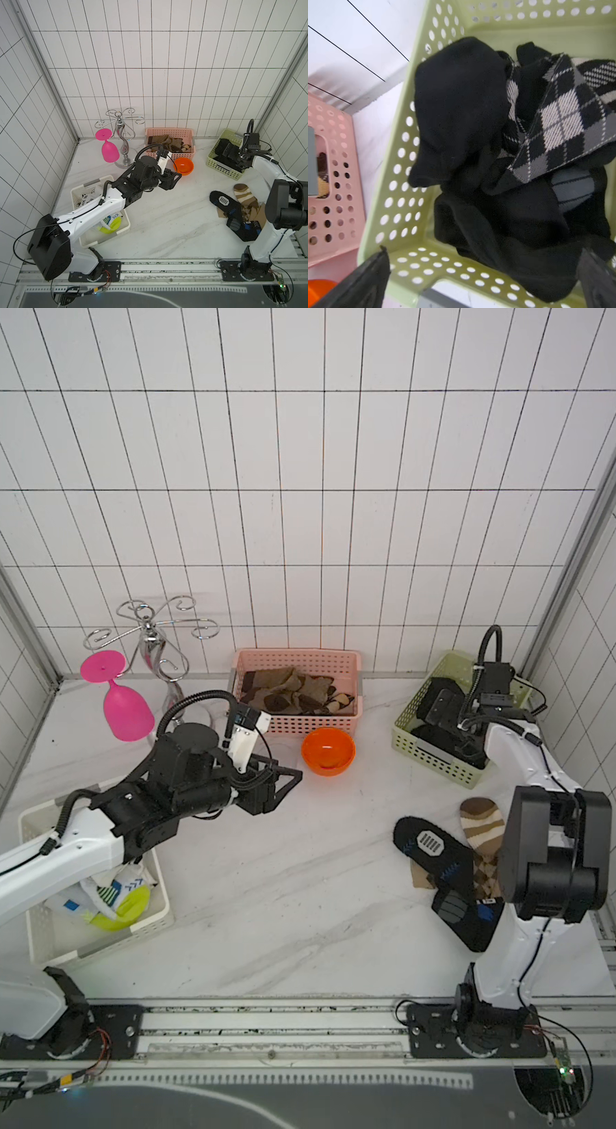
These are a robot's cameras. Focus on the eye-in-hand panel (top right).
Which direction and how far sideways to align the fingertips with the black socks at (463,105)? 1.8 cm left
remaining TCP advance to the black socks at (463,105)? Around 9.6 cm
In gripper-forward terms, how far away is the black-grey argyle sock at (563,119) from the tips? Around 9.5 cm
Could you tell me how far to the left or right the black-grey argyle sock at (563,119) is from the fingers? 6.5 cm right
